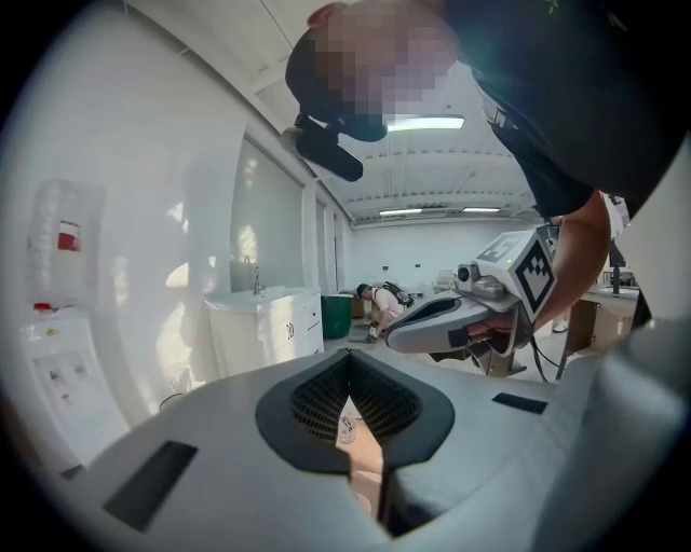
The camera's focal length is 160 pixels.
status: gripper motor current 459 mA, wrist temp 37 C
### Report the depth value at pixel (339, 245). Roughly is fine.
roughly 4.8 m

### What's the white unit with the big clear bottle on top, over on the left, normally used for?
Dispensing drinking water

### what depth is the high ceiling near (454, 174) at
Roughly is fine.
roughly 3.0 m

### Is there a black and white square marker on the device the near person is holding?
Yes, there's a black and white square marker on it.

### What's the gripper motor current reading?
The gripper motor current is 459 mA.

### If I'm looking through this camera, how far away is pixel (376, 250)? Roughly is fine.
roughly 5.5 m

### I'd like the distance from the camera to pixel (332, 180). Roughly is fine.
roughly 3.4 m

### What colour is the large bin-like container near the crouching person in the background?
Green

